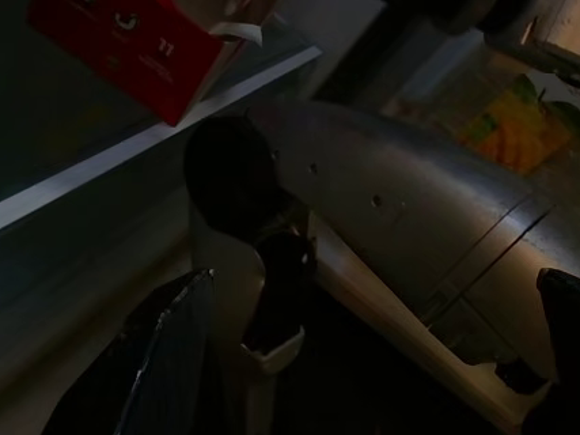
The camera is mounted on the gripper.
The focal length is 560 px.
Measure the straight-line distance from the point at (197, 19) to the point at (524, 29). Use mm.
194
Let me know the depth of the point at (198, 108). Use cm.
43.7
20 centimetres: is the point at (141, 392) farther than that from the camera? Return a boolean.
False
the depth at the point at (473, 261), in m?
0.252
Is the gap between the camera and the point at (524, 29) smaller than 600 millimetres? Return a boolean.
True
